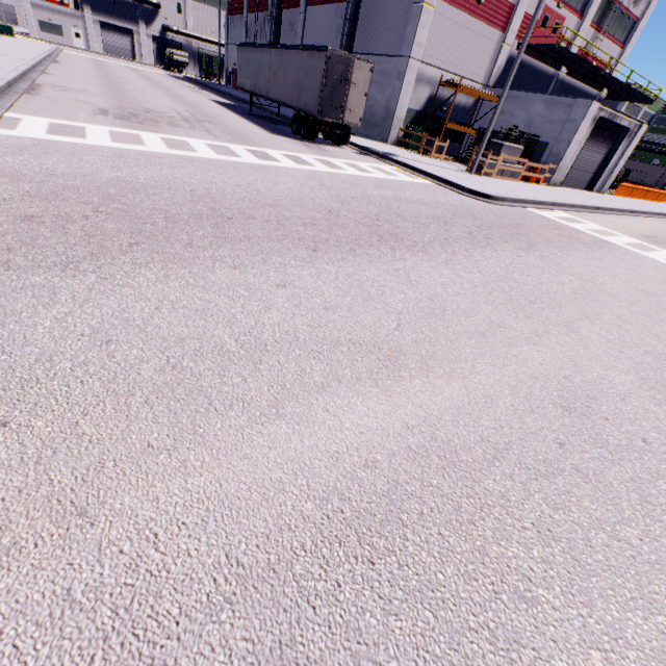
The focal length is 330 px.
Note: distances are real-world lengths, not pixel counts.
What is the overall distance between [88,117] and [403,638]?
15609 millimetres

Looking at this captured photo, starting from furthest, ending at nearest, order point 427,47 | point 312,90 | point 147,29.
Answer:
point 147,29 > point 427,47 > point 312,90

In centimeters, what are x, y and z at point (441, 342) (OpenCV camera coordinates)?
(136, 12, 418)

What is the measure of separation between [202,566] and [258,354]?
1.83 meters

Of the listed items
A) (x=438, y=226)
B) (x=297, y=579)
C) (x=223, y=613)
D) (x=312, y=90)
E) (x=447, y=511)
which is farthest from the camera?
(x=312, y=90)

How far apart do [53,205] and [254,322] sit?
13.5ft

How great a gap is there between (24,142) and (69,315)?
7.36m

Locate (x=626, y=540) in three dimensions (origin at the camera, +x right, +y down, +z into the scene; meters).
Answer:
(2.18, 1.54, 2.47)

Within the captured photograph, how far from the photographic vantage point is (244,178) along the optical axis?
8797 millimetres

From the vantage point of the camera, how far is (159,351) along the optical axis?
3066 millimetres

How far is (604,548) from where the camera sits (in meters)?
2.38

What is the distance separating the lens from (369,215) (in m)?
8.33

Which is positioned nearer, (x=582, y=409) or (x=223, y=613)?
(x=223, y=613)

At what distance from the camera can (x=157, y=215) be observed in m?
5.61

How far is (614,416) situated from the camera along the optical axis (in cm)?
366

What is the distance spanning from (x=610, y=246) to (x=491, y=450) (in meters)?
12.5

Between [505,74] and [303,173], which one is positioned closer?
[303,173]

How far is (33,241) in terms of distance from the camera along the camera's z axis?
13.6 ft

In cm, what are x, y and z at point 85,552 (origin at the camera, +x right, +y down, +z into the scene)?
(-131, 116, 176)

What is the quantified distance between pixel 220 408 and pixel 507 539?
229 cm

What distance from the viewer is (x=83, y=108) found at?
12.3 m

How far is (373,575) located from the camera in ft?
6.39

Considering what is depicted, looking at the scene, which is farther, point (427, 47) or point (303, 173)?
point (427, 47)
